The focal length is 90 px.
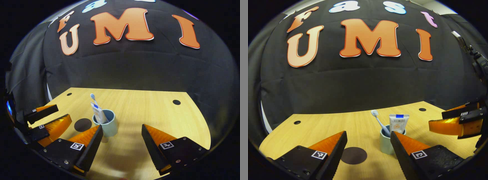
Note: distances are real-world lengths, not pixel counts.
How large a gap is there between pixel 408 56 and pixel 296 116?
99.2cm

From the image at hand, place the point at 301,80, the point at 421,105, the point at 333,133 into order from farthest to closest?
the point at 421,105, the point at 301,80, the point at 333,133

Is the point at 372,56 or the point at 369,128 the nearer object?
the point at 369,128

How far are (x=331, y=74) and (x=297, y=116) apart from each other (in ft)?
1.534

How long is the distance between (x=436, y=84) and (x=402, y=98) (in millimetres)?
429

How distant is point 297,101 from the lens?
508 mm

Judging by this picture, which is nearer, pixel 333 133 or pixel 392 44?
pixel 333 133

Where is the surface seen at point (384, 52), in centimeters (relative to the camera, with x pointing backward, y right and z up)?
(-50.8, 10.1, 26.9)

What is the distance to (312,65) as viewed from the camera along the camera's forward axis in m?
0.464

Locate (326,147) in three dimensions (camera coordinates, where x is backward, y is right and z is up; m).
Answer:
(-0.075, -0.049, -0.076)

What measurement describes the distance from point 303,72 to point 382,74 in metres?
0.531

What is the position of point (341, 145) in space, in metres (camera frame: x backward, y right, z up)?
(-0.095, -0.037, -0.085)

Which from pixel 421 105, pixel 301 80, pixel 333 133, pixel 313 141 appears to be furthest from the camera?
pixel 421 105

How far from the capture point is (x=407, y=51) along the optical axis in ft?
1.750

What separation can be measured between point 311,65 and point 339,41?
231 millimetres

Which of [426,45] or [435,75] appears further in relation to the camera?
[435,75]

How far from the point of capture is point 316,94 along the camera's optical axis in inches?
20.70

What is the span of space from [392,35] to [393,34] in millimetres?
13

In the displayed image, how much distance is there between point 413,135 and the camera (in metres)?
0.318

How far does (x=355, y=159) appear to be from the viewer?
0.701 ft

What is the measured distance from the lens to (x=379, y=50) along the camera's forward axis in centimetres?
49.9

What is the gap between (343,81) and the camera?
0.535m

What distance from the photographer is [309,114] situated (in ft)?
1.804
